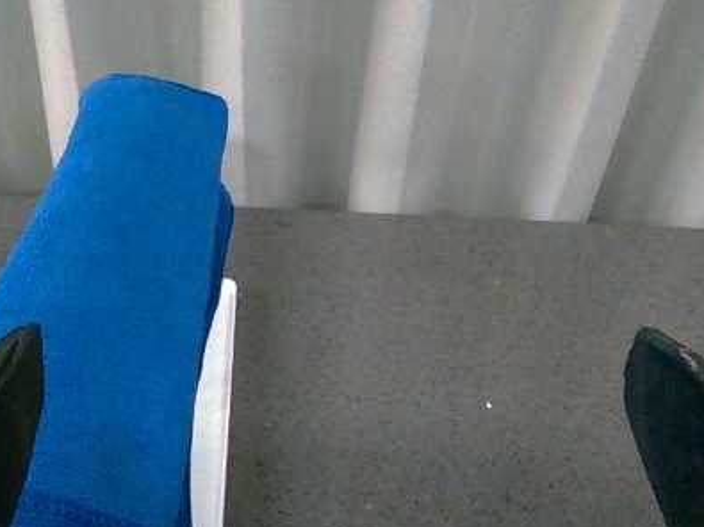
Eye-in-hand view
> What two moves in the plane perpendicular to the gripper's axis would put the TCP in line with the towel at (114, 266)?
It's 7.8 cm to the left and 12.1 cm down in the gripper's frame.
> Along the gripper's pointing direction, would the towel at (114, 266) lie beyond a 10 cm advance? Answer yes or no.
yes
